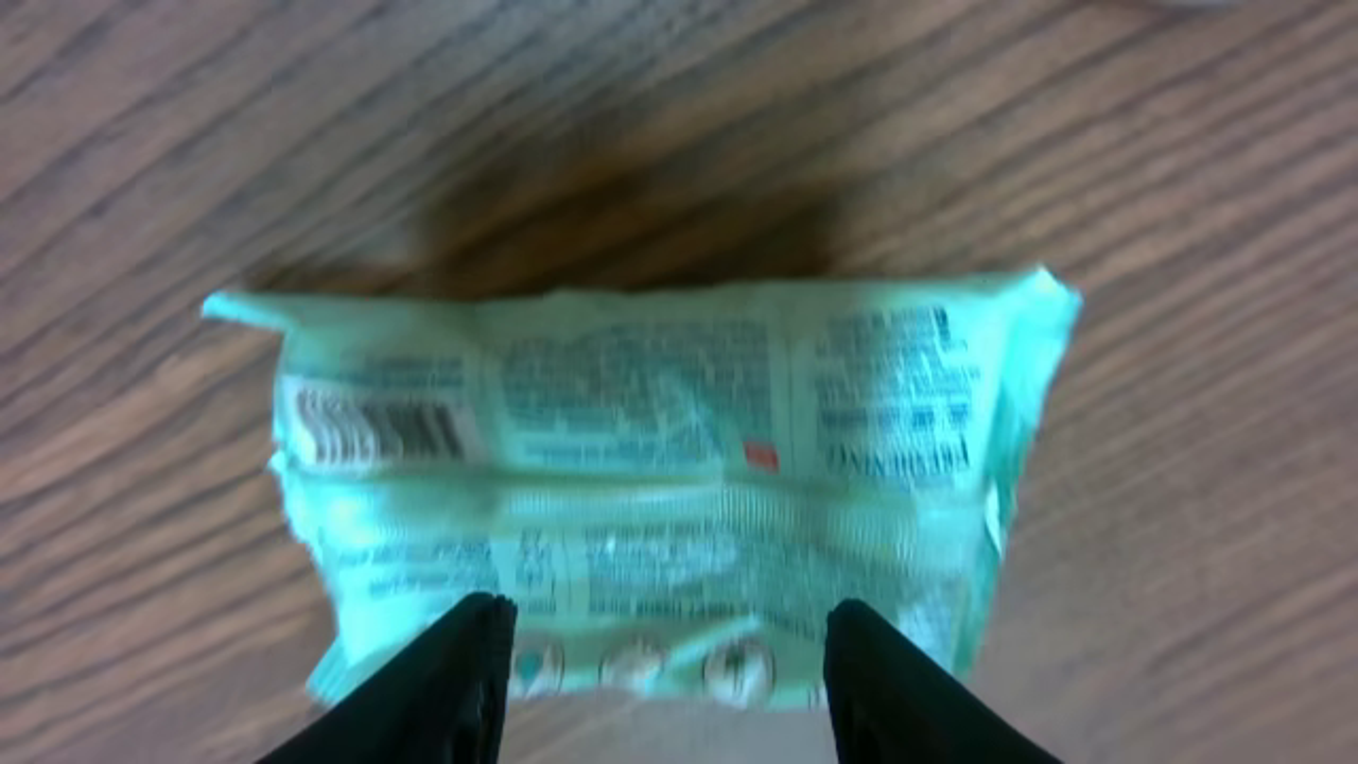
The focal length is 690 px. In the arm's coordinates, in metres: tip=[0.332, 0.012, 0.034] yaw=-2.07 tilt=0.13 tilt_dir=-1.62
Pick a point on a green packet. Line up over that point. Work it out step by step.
Green packet: at (671, 463)
Where the gripper would land: (655, 533)
Gap right in the picture: about 0.002 m
Gap up in the picture: about 0.013 m
Picture right, in the arm's axes = (cos(yaw), sin(yaw)) = (cos(-2.07), sin(-2.07)) = (-0.479, -0.878)
Picture up, in the arm's axes = (-sin(yaw), cos(yaw)) = (0.878, -0.479)
Move = gap right * picture right + gap up * picture up = 0.002 * (-0.479, -0.878) + 0.013 * (0.878, -0.479) = (0.010, -0.008) m
New position = tip + move = (0.332, 0.012) + (0.010, -0.008) = (0.342, 0.004) m
Distance to move = sqrt(0.010^2 + (-0.008)^2) = 0.013 m
Already lined up (within 0.02 m)? 0.013 < 0.02, so yes
